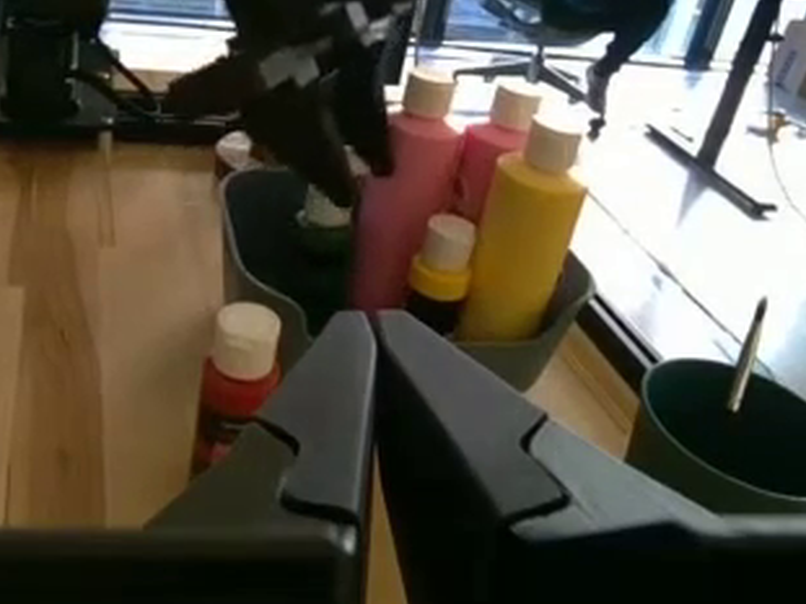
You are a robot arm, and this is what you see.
### Answer farther or closer: relative to the camera, which way must the dark cup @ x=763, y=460 move to reach the grey bin @ x=263, y=193?
farther

### Can you tell me if the bottle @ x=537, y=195 is narrow enough for a gripper that opens to 3.4 inches?
yes

### To reach the bottle, which way would the grey bin @ x=263, y=193 need to slide across the image, right or left?
right

